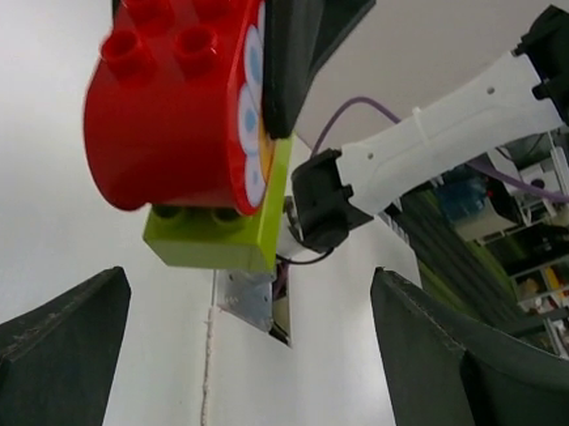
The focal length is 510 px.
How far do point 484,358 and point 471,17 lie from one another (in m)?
0.747

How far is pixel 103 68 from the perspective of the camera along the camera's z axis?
107mm

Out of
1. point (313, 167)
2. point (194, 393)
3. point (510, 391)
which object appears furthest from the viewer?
point (313, 167)

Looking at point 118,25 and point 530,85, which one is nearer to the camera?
point 118,25

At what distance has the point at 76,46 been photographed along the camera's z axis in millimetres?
523

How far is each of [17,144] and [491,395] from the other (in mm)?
429

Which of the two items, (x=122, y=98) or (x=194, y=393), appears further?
(x=194, y=393)

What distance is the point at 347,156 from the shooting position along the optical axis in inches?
20.20

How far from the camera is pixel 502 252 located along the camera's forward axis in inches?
194.36

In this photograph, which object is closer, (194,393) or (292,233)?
(194,393)

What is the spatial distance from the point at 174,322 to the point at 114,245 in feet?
0.299

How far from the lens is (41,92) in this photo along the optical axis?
0.456 metres

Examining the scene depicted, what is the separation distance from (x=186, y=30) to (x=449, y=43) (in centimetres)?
73.2

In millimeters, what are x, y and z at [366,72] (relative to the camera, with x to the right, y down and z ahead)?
(125, -214, 786)

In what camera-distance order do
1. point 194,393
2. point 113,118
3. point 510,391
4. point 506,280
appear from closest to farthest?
point 510,391 < point 113,118 < point 194,393 < point 506,280

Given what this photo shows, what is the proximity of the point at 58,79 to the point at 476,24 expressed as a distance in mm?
566

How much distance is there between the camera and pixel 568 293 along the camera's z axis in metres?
4.282

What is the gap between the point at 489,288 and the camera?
185.43 inches

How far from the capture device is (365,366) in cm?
74.6

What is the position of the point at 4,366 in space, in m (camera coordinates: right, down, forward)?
(-0.045, 0.025, 0.080)

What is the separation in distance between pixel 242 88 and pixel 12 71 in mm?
415

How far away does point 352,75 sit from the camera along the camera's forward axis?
790mm

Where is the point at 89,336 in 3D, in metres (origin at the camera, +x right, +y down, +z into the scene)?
(-0.046, 0.029, 0.119)
